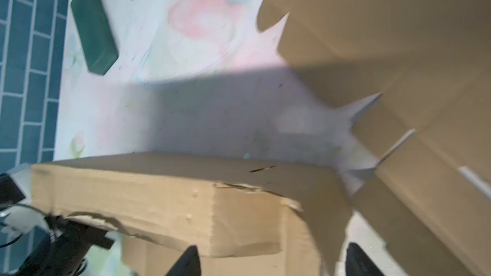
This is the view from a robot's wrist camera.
the box near (439, 8) distance from fingertips ... 11in
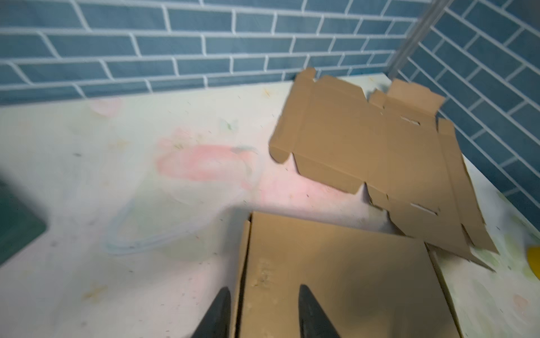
the cardboard near (355, 142) distance from fingertips ... 17in
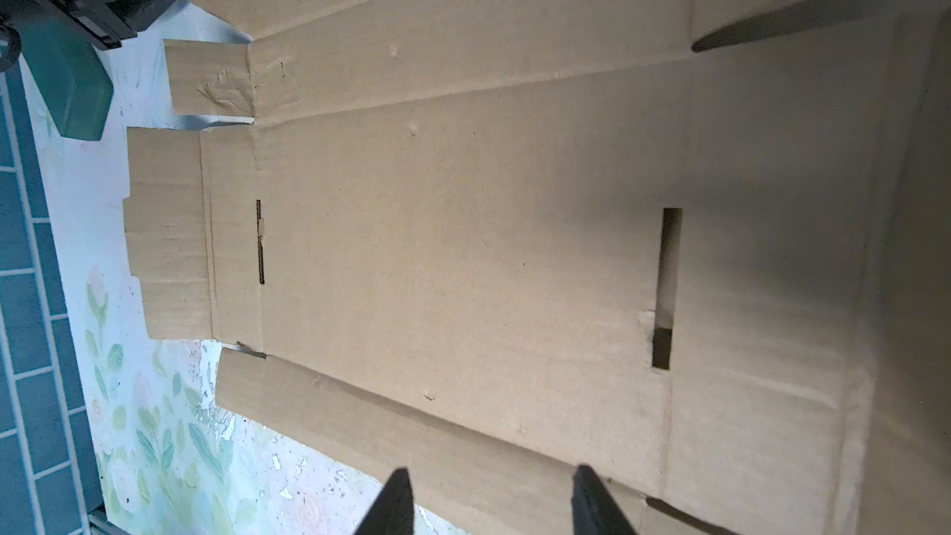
the cardboard near (491, 112) distance from fingertips ... 5in
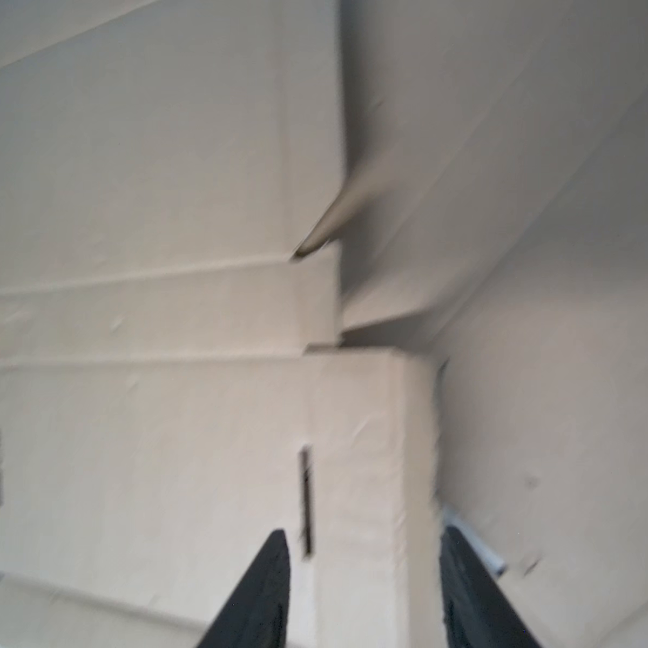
the cardboard near (111, 480) distance from fingertips ... 10in
